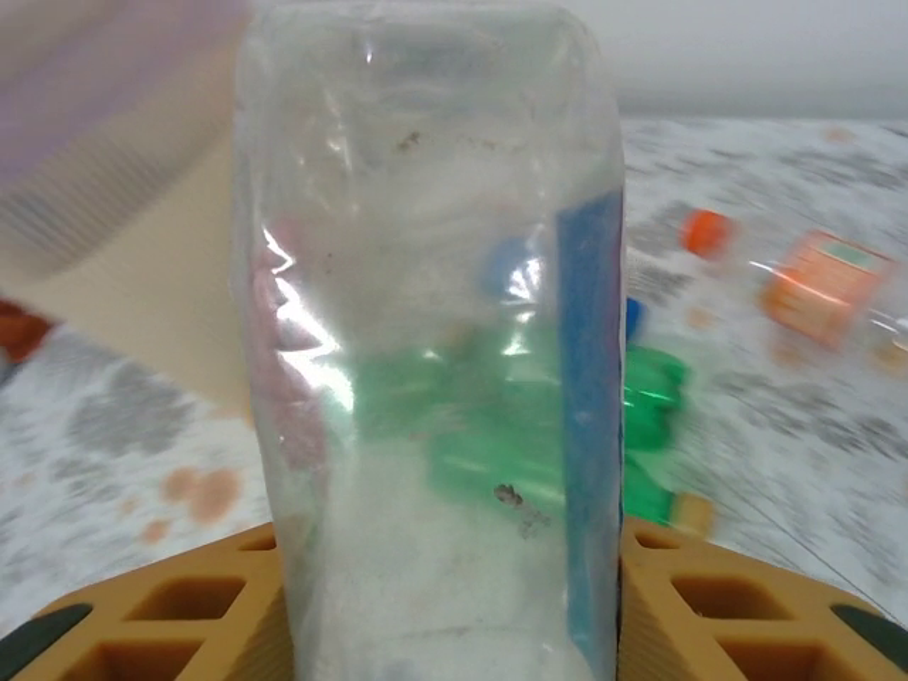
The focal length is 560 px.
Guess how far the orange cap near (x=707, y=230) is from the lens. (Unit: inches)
about 14.4 inches

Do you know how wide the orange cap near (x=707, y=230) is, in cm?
about 2.8 centimeters

